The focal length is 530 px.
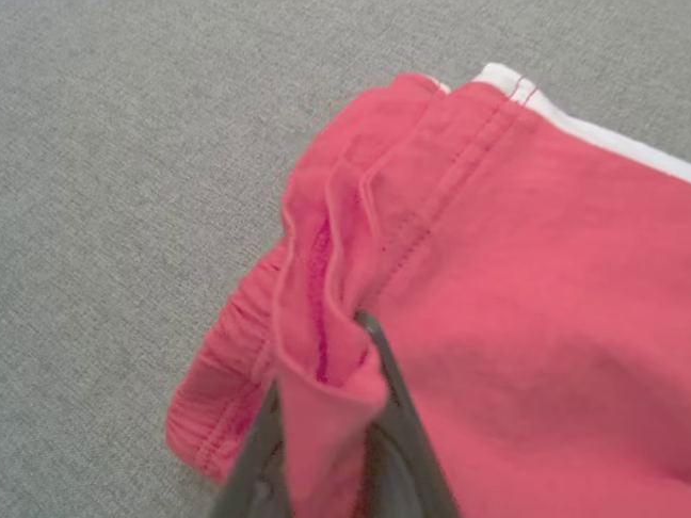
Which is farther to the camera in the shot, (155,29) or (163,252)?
(155,29)

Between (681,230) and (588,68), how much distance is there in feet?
0.36

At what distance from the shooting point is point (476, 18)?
0.23 metres

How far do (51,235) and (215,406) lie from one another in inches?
4.45

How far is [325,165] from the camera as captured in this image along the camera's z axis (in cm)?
13.8

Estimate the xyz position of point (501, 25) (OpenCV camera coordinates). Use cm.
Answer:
(6.6, -9.9, 23.0)

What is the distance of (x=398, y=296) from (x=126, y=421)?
9.9 cm

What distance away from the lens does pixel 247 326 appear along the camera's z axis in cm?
12.4

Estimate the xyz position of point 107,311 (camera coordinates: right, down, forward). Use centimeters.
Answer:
(-8.1, 1.8, 17.6)

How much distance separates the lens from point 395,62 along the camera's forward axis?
0.724ft

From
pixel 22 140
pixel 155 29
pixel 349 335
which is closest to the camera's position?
pixel 349 335

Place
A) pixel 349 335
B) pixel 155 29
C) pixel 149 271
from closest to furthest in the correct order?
pixel 349 335 → pixel 149 271 → pixel 155 29

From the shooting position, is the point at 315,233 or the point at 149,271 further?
the point at 149,271

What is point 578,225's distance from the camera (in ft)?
0.43

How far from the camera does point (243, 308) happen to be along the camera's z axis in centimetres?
12.7

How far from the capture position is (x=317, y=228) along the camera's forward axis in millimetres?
123

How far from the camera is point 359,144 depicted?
0.14 meters

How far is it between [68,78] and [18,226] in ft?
0.25

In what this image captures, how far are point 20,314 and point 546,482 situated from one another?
6.87 inches

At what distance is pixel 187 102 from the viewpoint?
0.716 feet

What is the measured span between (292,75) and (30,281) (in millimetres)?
130

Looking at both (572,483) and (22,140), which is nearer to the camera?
(572,483)

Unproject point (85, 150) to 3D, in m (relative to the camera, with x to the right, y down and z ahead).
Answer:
(-0.105, -0.044, 0.211)
